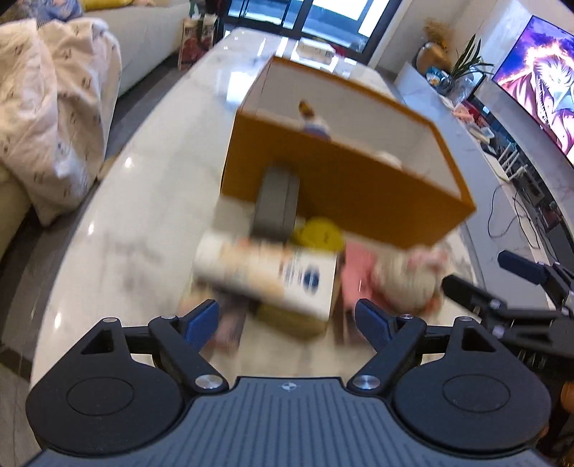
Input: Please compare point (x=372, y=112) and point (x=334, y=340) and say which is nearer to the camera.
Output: point (x=334, y=340)
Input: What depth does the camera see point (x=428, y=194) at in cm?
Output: roughly 25.7 cm
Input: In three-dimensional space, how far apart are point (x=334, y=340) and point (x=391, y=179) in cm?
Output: roughly 17.0 cm
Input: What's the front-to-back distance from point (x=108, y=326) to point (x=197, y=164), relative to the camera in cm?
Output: roughly 24.1 cm
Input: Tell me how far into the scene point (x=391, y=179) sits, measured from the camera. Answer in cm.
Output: roughly 25.0 cm
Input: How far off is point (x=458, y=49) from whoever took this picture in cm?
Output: roughly 152.6 cm
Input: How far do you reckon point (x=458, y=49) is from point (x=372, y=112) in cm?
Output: roughly 227.6 cm
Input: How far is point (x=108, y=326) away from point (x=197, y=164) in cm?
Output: roughly 27.8 cm
